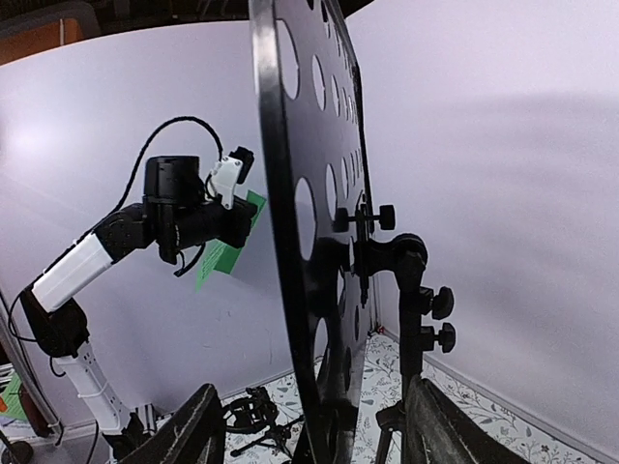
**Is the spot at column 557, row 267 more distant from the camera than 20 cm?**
Yes

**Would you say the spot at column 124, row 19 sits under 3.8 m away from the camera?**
Yes

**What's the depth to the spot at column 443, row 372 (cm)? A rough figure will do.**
74 cm

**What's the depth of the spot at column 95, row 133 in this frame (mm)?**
594 mm

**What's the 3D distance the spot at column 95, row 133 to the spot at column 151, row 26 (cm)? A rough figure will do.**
295 cm

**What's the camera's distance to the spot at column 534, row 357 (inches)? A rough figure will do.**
21 in

